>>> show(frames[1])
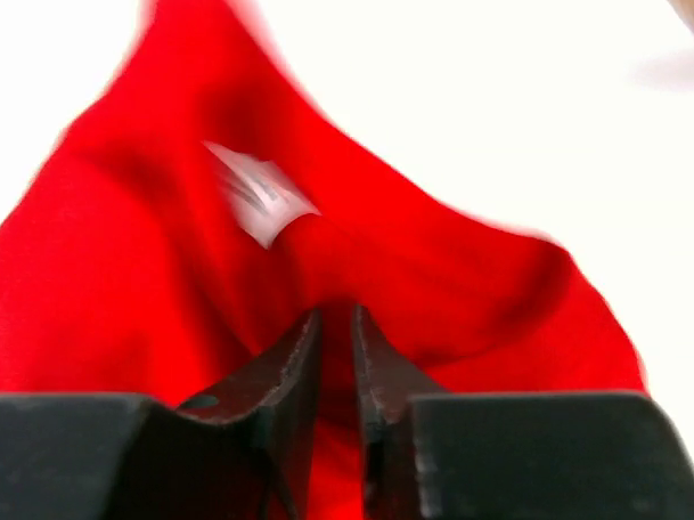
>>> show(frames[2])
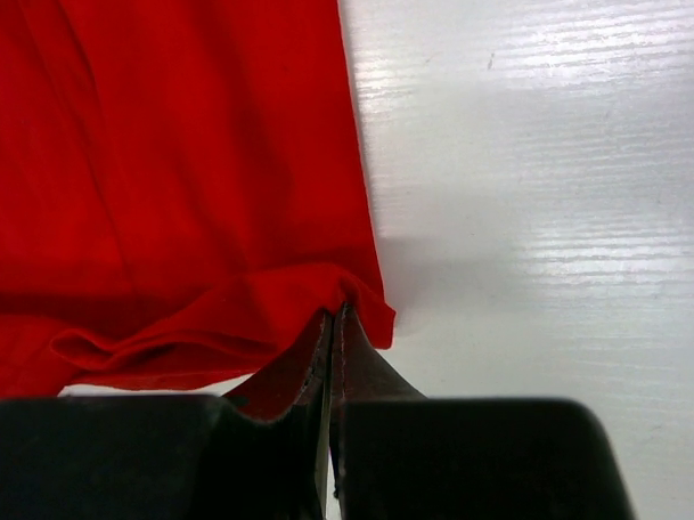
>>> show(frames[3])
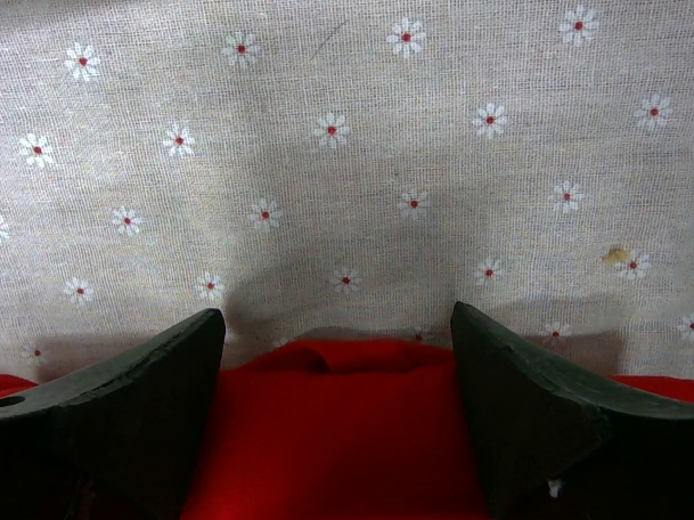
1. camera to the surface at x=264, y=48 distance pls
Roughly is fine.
13 cm
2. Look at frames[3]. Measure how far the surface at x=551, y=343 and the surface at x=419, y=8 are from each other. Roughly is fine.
12 cm
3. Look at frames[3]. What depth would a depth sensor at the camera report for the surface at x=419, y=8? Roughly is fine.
13 cm
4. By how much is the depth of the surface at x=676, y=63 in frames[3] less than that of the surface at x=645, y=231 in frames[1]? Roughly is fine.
2 cm
